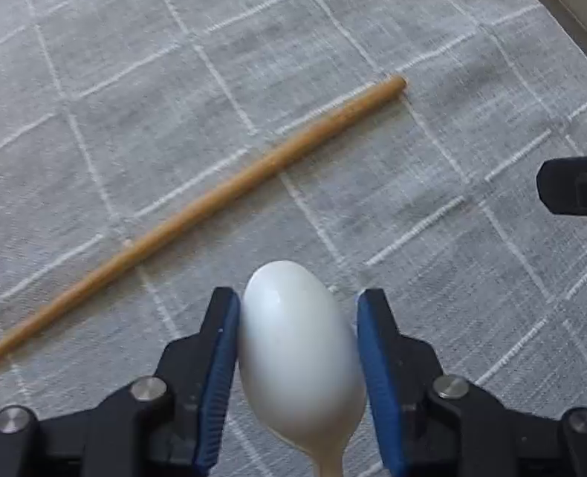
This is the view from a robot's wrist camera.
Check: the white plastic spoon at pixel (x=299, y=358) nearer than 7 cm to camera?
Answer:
no
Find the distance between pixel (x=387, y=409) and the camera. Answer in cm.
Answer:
The picture puts pixel (x=387, y=409) at a depth of 7.4 cm.
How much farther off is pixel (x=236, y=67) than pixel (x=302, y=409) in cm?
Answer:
The distance from the camera to pixel (x=236, y=67) exceeds that to pixel (x=302, y=409) by 10.9 cm.
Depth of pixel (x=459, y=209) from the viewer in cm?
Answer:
The picture puts pixel (x=459, y=209) at a depth of 18.9 cm.
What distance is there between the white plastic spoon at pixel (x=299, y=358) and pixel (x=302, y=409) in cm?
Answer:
In the real scene, the white plastic spoon at pixel (x=299, y=358) and pixel (x=302, y=409) are separated by 1.1 cm, point to point.
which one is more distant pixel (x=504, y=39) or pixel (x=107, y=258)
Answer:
Seen from the camera, of pixel (x=504, y=39) and pixel (x=107, y=258) the further one is pixel (x=504, y=39).
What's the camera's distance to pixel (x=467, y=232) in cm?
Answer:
Pixel (x=467, y=232) appears at a camera distance of 18.7 cm.
